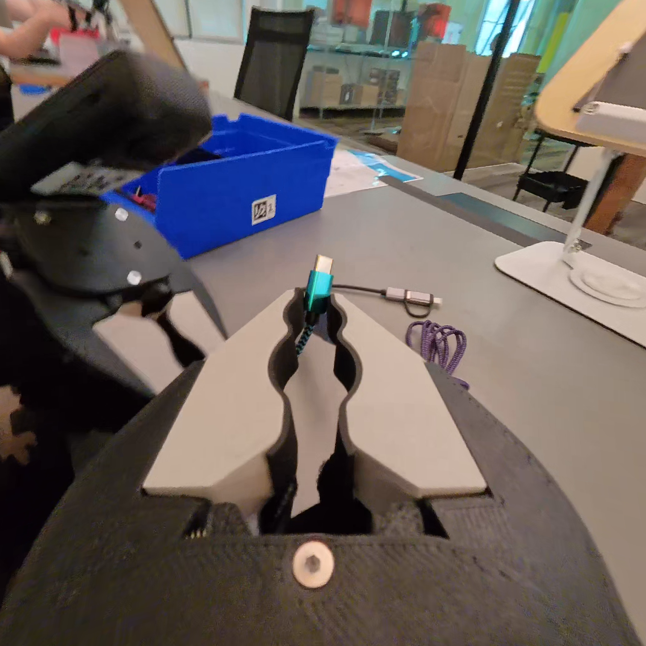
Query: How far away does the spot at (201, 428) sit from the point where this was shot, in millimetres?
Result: around 75 mm
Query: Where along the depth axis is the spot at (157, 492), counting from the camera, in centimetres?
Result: around 6.3 cm
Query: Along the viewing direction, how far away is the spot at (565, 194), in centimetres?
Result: around 180.6 cm
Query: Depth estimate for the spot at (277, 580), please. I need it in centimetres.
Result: around 4.7 cm
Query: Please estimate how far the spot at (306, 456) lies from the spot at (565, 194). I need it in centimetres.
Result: around 215.8 cm
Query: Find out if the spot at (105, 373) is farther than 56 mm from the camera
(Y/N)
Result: Y
